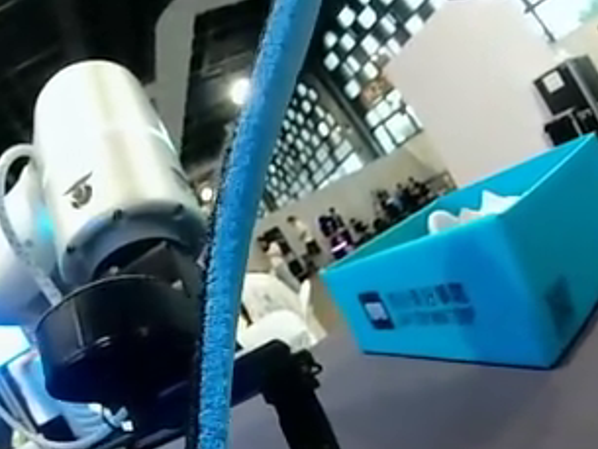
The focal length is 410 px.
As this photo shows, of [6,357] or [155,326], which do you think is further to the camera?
[6,357]

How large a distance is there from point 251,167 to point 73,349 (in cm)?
10.7

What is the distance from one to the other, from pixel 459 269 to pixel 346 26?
758.9 centimetres

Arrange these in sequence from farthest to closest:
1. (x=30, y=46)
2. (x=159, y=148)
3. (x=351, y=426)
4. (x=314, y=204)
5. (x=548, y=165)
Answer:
(x=314, y=204)
(x=30, y=46)
(x=548, y=165)
(x=351, y=426)
(x=159, y=148)

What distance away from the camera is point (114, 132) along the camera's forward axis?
0.802ft

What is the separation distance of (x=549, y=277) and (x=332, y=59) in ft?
25.873

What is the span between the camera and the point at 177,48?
569.5cm

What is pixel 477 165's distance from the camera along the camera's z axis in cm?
557.9

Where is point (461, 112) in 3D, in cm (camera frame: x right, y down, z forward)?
(233.9, -169.0, 547.2)

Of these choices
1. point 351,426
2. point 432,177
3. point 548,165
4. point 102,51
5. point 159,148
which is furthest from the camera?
point 432,177

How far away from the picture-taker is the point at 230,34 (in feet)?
20.745

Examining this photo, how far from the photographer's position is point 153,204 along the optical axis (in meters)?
0.217

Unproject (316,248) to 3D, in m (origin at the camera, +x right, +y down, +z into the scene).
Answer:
(0.312, 0.409, 7.339)

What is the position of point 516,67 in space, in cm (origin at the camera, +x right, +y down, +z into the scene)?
(287.6, -219.9, 460.7)

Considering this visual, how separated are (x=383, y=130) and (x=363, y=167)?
31.17 inches

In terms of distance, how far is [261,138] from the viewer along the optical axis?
7.4 centimetres

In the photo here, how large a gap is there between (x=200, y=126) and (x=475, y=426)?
804.3cm

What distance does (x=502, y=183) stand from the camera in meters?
0.600

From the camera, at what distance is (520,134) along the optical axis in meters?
4.894

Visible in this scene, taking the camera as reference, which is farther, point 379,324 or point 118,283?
point 379,324

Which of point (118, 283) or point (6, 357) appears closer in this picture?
point (118, 283)

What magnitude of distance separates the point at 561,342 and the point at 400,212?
7131 mm

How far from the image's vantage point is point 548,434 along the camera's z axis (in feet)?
0.748
